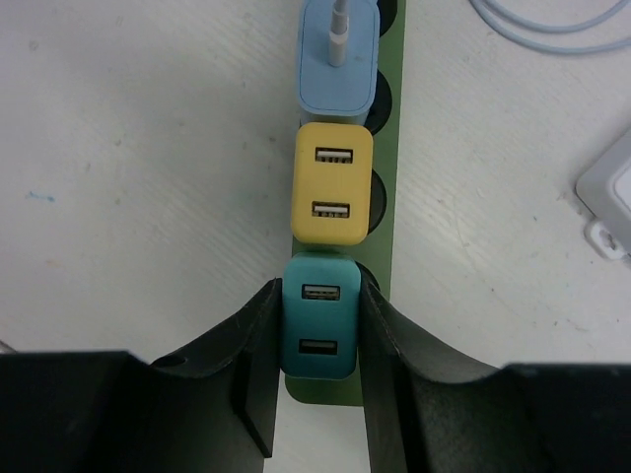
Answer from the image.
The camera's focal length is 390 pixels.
Check whether the width of the yellow adapter at pixel column 333, row 152 is under 4.7 cm. True or false?
Answer:
True.
which is nearer, the teal adapter at pixel column 320, row 281 or the green power strip
Answer:
It looks like the teal adapter is nearer.
how long is the teal adapter at pixel column 320, row 281
Answer:
It measures roughly 4.1 cm.
The length of the yellow adapter at pixel column 333, row 152 is what?
Answer:
3.9 cm or so.
